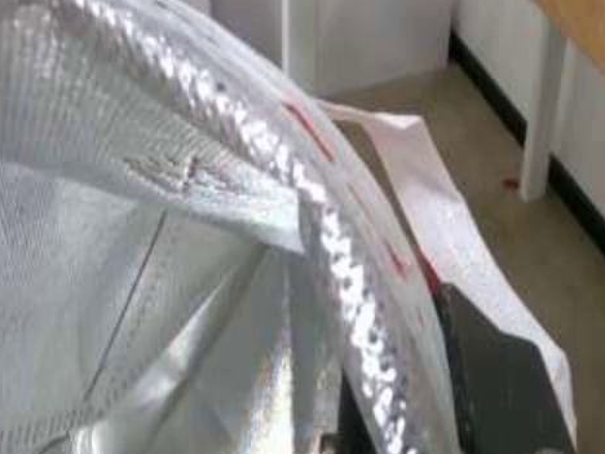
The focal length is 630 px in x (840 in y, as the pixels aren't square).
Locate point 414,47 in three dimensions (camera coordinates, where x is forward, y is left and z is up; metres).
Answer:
(1.601, -0.288, 0.341)

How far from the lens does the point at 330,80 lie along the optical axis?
1.576 metres

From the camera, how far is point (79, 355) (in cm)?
19.9

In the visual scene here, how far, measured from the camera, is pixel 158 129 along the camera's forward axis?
0.383 feet

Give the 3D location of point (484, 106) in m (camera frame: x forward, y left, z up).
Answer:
(1.535, -0.453, 0.224)

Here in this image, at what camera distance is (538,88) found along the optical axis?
120.2cm

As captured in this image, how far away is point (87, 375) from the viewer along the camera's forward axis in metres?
0.201

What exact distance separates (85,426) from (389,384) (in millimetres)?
149

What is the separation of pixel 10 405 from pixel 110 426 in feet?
0.094

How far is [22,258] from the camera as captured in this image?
18.3 cm

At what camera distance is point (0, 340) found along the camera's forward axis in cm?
19.0

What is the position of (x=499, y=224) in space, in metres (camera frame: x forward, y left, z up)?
(1.270, -0.412, 0.004)

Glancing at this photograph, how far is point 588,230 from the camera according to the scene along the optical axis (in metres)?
1.234

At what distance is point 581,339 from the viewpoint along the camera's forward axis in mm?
1074

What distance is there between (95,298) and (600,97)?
1163mm
